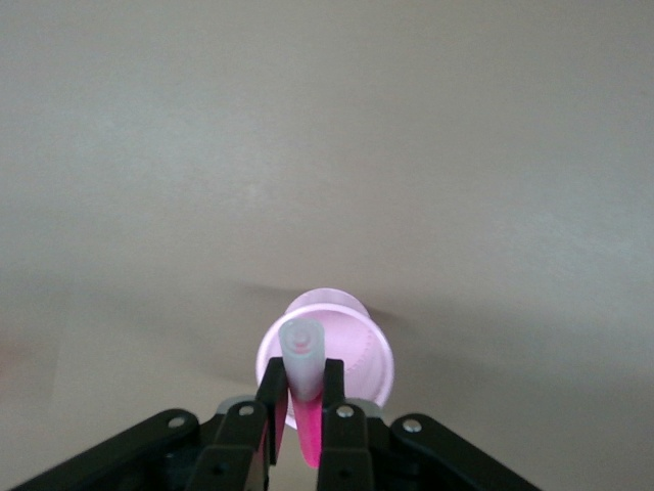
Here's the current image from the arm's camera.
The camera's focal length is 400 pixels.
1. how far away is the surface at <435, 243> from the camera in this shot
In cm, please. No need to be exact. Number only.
35
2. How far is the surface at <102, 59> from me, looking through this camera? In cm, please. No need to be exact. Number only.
35
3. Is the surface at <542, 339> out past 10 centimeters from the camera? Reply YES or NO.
YES
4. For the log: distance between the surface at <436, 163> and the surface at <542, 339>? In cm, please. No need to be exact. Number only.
19
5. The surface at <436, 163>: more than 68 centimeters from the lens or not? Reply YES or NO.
NO
